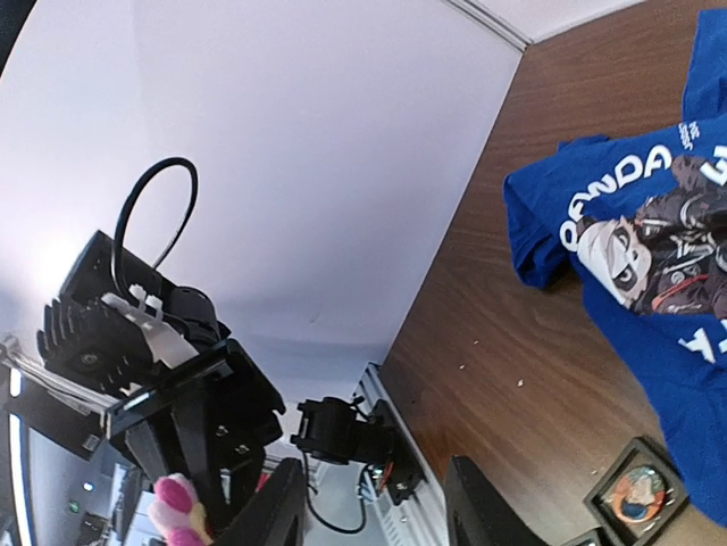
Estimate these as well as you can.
- If you read the photo like a line of Hebrew text, does the garment at (629, 209) come before or after the middle?
- Before.
- Poking the round dark badge at (640, 491) so it moves toward the image's vertical centre line: left or right side?
- Right.
- Scanning sideways across the image, starting from which edge, right or left, would the round dark badge at (640, 491) turn up sooner?
- Right.
- If the image were rotated 180 degrees, which side would the garment at (629, 209) be on, right or left?
- Left.
